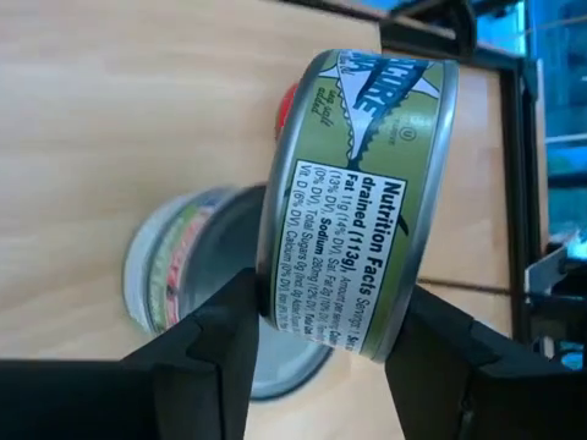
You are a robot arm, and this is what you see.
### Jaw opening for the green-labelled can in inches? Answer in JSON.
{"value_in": 1.4}

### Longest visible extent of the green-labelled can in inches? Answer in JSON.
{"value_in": 2.7}

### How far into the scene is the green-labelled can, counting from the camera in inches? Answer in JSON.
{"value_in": 3.2}

